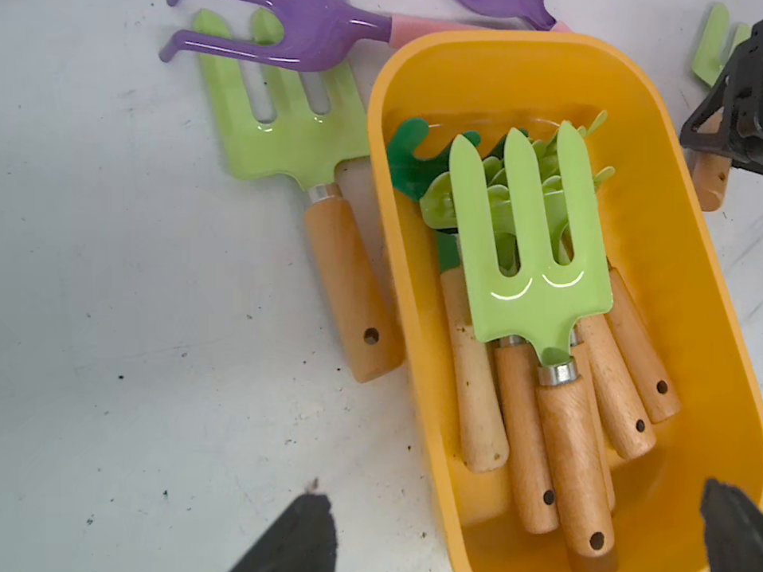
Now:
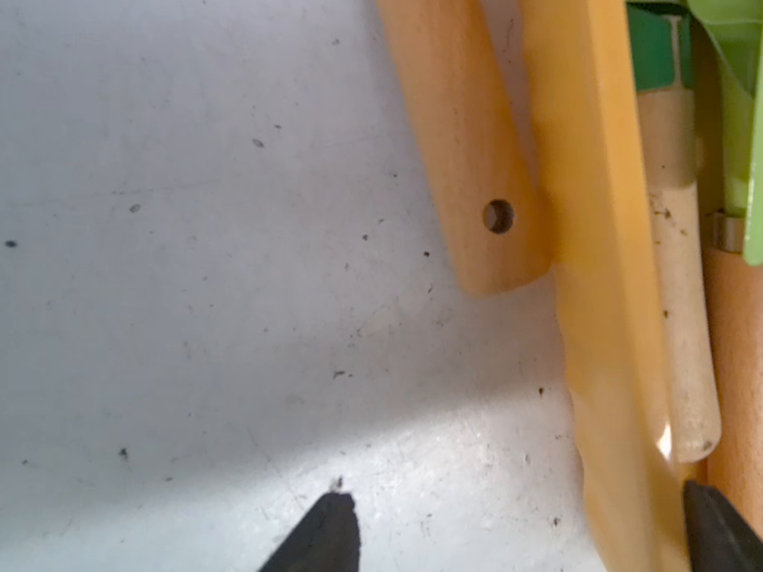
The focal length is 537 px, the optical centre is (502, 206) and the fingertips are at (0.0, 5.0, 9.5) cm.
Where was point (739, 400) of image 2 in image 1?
[516, 430]
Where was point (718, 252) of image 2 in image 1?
[494, 348]
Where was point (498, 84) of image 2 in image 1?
[370, 275]
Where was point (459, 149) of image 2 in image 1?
[350, 306]
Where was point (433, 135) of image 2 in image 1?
[338, 301]
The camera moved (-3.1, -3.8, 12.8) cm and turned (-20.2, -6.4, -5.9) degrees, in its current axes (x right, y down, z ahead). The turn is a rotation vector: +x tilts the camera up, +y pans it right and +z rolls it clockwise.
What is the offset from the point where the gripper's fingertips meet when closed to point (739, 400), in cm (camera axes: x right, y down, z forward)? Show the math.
Same point in image 1: (516, 430)
Lens distortion: small
With the camera's turn undone = (516, 430) rotated by (20.2, 6.4, 5.9) degrees = (561, 233)
Shift in x = 561 − 739 = -178 px
Pixels from centre = 561 − 502 = 59 px
Depth = (focal length × move right − pixels from centre × move ahead) / shift = (537 × (-3.1) − 59 × 12.8) / (-178) = (-1664.7 − 755.2) / (-178) = -2419.9 / (-178) = 13.6 cm
Right of the camera ≈ 6.0 cm
Down from the camera ≈ 4.6 cm
From the fingertips = (right, down, depth) − fingertips = (6.0, 4.6, 13.6) − (0.0, 5.0, 9.5) = (6.0, -0.4, 4.1) cm
Between the fingers? no
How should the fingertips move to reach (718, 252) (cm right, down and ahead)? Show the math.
Same point in image 1: (494, 348)
Lens distortion: small
With the camera's turn undone = (494, 348) rotated by (20.2, 6.4, 5.9) degrees = (549, 157)
Shift in x = 549 − 718 = -169 px
Pixels from centre = 549 − 502 = 47 px
Depth = (focal length × move right − pixels from centre × move ahead) / shift = (537 × (-3.1) − 47 × 12.8) / (-169) = (-1664.7 − 601.6) / (-169) = -2266.3 / (-169) = 13.4 cm
Right of the camera = (x − centre x) × depth / focal length = (718 − 502) × 13.4 / 537 = 5.4 cm
Down from the camera = (y − centre y) × depth / focal length = (252 − 206) × 13.4 / 537 = 1.1 cm
From the fingertips = (right, down, depth) − fingertips = (5.4, 1.1, 13.4) − (0.0, 5.0, 9.5) = (5.4, -3.9, 3.9) cm
Between the fingers? no
